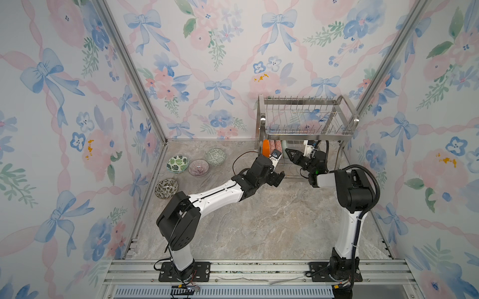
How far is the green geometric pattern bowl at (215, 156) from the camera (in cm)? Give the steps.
Edge pixels: (209, 163), (221, 150)
Actual size ≈ 10.8 cm
Apparent size = √((221 − 209)² + (163 − 150)²) = 18 px
Focal length ≈ 190 px
Distance from the camera = focal length × actual size ÷ apparent size = 190 × 10.8 ÷ 18 = 114.0 cm
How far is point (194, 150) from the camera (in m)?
1.175
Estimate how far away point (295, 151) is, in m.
0.947
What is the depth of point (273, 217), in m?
0.903
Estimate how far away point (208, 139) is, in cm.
125.1
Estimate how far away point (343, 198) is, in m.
0.596
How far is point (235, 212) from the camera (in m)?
0.919
